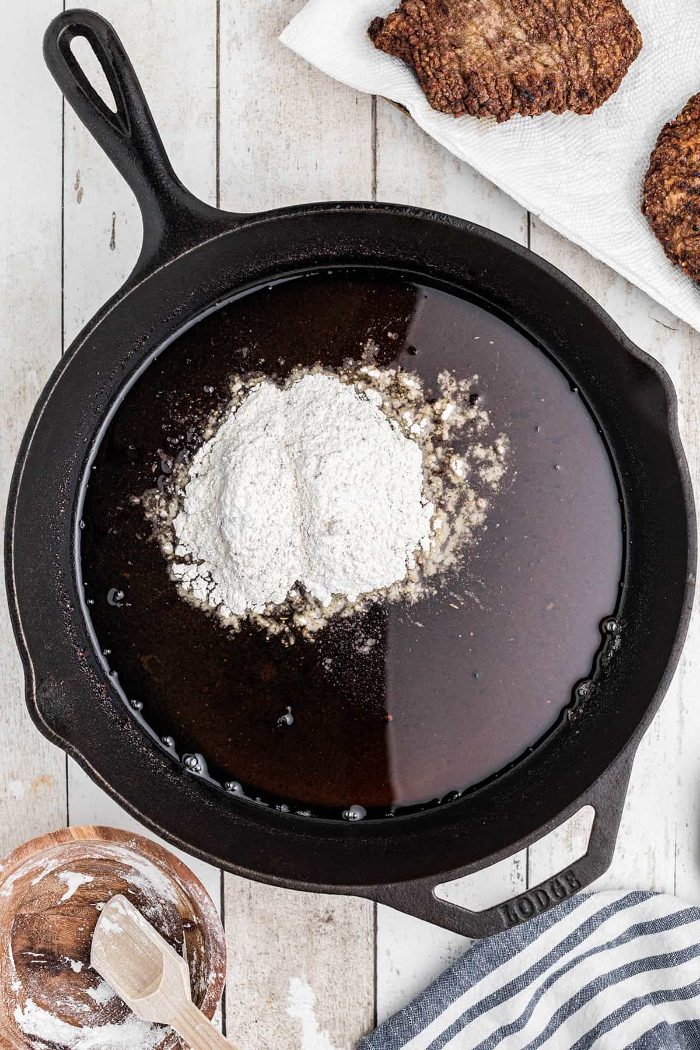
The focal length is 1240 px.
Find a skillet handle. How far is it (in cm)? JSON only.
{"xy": [128, 136], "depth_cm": 56.4}
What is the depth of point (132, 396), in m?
0.646
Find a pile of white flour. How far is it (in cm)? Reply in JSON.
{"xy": [301, 500], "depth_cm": 61.4}
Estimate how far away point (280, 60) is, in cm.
65.0
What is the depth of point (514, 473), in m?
0.641
